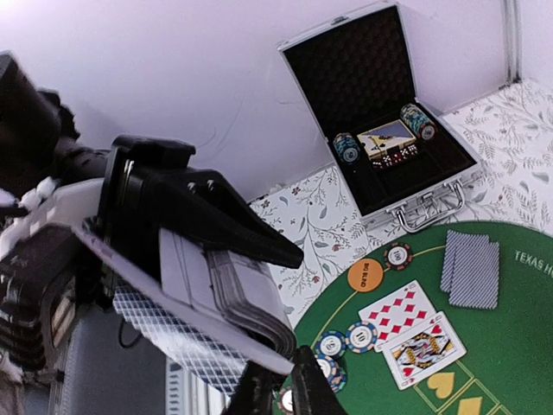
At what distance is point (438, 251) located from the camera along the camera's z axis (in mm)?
346

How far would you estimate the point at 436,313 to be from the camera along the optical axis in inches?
11.76

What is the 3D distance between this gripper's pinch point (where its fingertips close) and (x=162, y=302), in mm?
44

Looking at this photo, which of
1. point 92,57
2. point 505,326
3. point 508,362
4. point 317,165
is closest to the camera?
point 508,362

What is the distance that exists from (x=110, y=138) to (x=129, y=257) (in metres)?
0.487

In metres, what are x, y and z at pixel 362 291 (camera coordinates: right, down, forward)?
(0.110, 0.112, 0.363)

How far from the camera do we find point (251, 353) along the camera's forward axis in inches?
3.22

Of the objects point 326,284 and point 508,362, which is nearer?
point 508,362

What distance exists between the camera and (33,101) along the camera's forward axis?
0.112m

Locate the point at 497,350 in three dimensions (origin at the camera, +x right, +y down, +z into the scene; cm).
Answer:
(24.3, 16.0, 23.6)

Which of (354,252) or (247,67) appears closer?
(354,252)

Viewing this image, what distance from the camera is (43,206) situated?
9.0 cm

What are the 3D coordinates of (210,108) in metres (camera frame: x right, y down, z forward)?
(-0.121, -0.175, 0.500)

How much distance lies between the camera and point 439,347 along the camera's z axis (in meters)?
0.273

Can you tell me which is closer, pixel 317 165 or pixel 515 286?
pixel 515 286

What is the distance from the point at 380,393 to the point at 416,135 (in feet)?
1.306

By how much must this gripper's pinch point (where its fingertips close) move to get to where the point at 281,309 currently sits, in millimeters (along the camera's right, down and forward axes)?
(0, -14, 11)

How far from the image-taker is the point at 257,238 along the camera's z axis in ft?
0.445

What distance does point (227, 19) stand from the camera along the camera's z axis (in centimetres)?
39.4

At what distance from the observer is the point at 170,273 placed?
0.097 meters

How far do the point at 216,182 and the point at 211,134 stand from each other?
1.321ft

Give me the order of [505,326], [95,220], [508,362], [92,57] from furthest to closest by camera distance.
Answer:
1. [92,57]
2. [505,326]
3. [508,362]
4. [95,220]

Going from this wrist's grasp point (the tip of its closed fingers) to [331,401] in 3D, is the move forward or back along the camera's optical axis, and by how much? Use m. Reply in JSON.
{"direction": "back", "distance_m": 0.033}

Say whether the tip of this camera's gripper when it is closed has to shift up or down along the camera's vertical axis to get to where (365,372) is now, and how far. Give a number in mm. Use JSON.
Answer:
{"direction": "down", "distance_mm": 143}

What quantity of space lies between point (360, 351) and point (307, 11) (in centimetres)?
49.3

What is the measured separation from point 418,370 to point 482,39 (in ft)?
1.996
